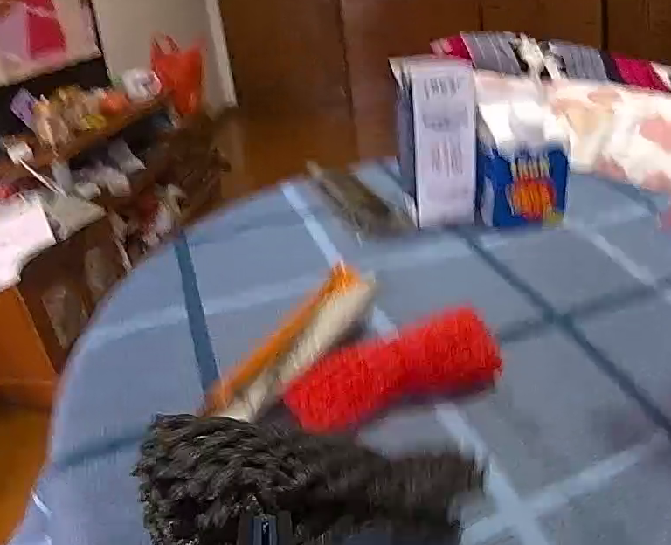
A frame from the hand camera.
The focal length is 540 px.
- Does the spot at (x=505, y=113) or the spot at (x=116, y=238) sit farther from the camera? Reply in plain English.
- As for the spot at (x=505, y=113) and the spot at (x=116, y=238), the farther away is the spot at (x=116, y=238).
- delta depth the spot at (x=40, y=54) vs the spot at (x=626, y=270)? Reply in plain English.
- Subtracting the depth of the spot at (x=626, y=270) from that of the spot at (x=40, y=54) gives 1.09 meters.
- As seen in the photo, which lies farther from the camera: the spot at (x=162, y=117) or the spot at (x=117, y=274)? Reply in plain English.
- Between the spot at (x=162, y=117) and the spot at (x=117, y=274), the more distant from the lens is the spot at (x=162, y=117).
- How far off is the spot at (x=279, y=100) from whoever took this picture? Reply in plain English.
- Looking through the camera, the spot at (x=279, y=100) is about 3.97 meters away.
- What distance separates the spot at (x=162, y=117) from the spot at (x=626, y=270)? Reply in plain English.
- The spot at (x=162, y=117) and the spot at (x=626, y=270) are 1.80 meters apart.
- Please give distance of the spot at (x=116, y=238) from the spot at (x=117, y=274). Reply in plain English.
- The distance separating the spot at (x=116, y=238) and the spot at (x=117, y=274) is roughly 0.11 meters.
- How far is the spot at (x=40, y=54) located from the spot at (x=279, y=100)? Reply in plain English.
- The distance of the spot at (x=40, y=54) from the spot at (x=279, y=100) is about 2.62 meters.
